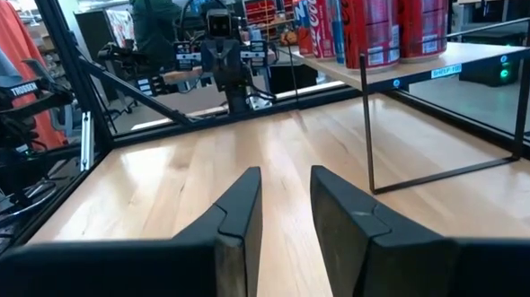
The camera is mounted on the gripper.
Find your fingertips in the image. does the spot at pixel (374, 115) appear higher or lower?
In the image, the spot at pixel (374, 115) appears higher than the fingertips.
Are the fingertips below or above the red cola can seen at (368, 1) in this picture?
The fingertips appear below the red cola can seen at (368, 1) in the picture.
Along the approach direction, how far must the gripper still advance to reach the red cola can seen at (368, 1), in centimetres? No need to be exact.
Still 26 centimetres.
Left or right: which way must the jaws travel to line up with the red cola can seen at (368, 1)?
Right, that's it.
